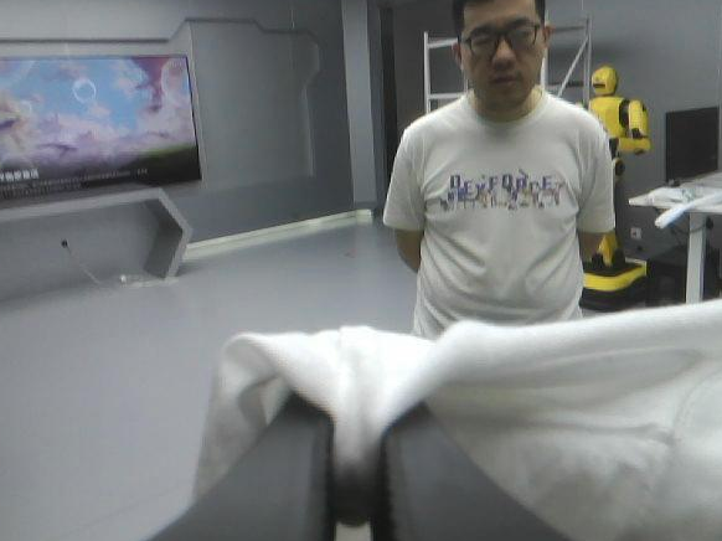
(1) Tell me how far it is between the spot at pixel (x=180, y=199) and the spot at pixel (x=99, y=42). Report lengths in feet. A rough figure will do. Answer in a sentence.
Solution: The distance of the spot at pixel (x=180, y=199) from the spot at pixel (x=99, y=42) is about 3 feet.
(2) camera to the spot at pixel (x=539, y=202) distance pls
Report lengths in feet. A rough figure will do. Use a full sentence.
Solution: The distance from the camera to the spot at pixel (x=539, y=202) comes out to 4 feet.
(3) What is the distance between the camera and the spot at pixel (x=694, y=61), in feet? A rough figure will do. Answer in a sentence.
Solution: The scene depth at the spot at pixel (x=694, y=61) is 10 feet.
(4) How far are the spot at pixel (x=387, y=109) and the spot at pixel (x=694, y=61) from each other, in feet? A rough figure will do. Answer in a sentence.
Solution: From the spot at pixel (x=387, y=109) to the spot at pixel (x=694, y=61) it is 7 feet.
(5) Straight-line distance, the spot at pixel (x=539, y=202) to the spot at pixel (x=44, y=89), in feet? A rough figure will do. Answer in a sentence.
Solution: In the real scene, the spot at pixel (x=539, y=202) and the spot at pixel (x=44, y=89) are separated by 10 feet, point to point.
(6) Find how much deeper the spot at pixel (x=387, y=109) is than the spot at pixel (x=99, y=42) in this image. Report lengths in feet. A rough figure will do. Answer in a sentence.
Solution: The extra depth of the spot at pixel (x=387, y=109) over the spot at pixel (x=99, y=42) is 4 feet.
